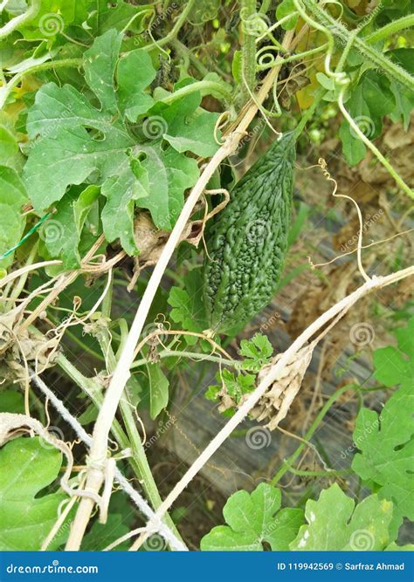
How wide must the gripper open to fit around the bitter gourd at (251, 240)?
(1) 5.5 cm
(2) 16.3 cm
(3) 9.5 cm
(4) 3.2 cm
1
I'd like to know the width of the green leaf at (115, 143).
(1) 5.6 cm
(2) 12.0 cm
2
How long is it, the bitter gourd at (251, 240)?
(1) 23.1 cm
(2) 14.7 cm
(3) 36.1 cm
2
I want to know how far the green leaf at (115, 143) is from the camera.
(1) 15.3 cm
(2) 41.8 cm
(3) 69.1 cm
(4) 25.3 cm
3
